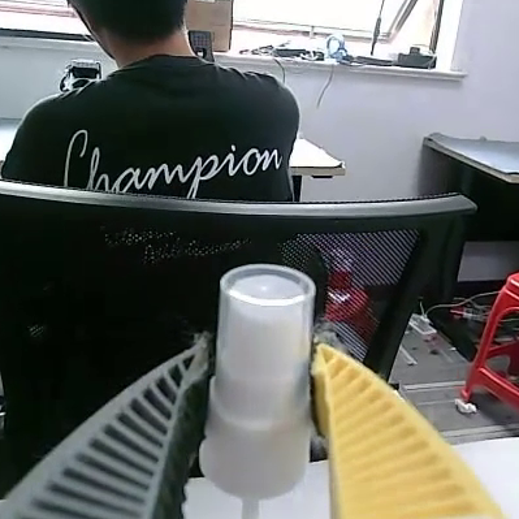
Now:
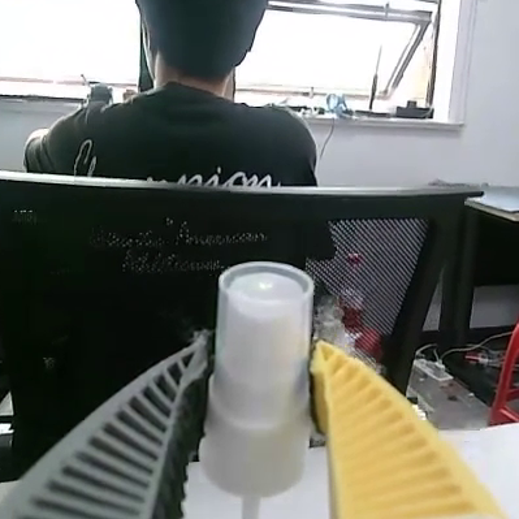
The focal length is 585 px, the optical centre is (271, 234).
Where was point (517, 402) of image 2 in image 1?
[496, 359]
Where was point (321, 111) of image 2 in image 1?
[321, 56]
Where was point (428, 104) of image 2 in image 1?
[431, 52]
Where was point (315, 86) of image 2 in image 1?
[316, 25]
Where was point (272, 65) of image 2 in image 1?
[273, 1]
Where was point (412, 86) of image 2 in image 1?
[417, 29]
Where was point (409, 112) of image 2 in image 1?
[411, 60]
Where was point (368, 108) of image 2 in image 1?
[370, 54]
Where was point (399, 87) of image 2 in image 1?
[403, 30]
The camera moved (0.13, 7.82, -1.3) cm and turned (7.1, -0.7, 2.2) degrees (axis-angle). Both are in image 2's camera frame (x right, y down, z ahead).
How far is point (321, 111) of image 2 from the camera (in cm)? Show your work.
In image 1: (321, 56)
Lens distortion: small
With the camera's turn undone = (321, 56) rotated by (-7.1, 0.7, -2.2) degrees = (321, 131)
Disparity in y = 131 - 111 = 20 px
Pixels from centre = 131 - 234 = -103 px
Depth = (focal length × move down - pixels from centre × move ahead) / disparity = (585 × 7.82 - (-103) × (-1.3)) / 20 = (4574.7 - 133.9) / 20 = 4440.8 / 20 = 222.0 cm
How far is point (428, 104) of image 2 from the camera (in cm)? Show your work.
In image 1: (431, 52)
Lens distortion: small
With the camera's turn undone = (431, 52) rotated by (-7.1, 0.7, -2.2) degrees = (428, 123)
Disparity in y = 123 - 104 = 19 px
Pixels from centre = 123 - 234 = -111 px
Depth = (focal length × move down - pixels from centre × move ahead) / disparity = (585 × 7.82 - (-111) × (-1.3)) / 19 = (4574.7 - 144.3) / 19 = 4430.4 / 19 = 233.2 cm
